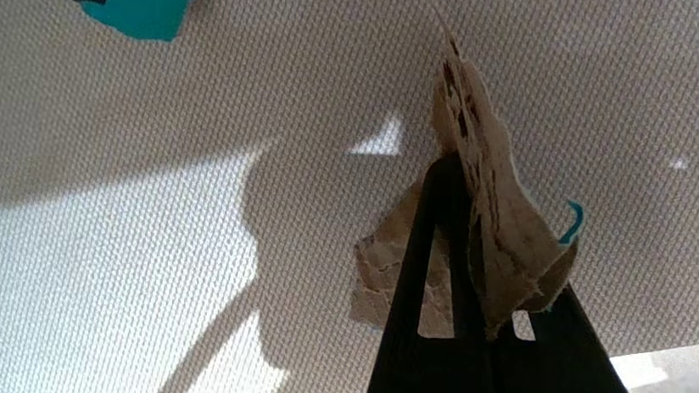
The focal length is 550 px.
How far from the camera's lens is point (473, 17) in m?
0.14

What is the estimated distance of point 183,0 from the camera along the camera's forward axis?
0.16m

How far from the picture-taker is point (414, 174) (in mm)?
152

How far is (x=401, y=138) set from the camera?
15.1 cm

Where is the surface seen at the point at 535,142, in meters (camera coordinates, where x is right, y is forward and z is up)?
(0.050, 0.144, 0.015)

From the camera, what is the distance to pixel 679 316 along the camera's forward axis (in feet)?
0.47

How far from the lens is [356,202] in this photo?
0.514 ft

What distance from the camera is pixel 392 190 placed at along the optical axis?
0.15 m

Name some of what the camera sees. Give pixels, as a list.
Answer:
- beige shelf (641, 54)

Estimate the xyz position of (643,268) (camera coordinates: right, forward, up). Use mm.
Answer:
(81, 143, -20)

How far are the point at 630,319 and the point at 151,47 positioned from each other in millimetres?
155

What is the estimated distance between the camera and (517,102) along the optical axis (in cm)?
14.3
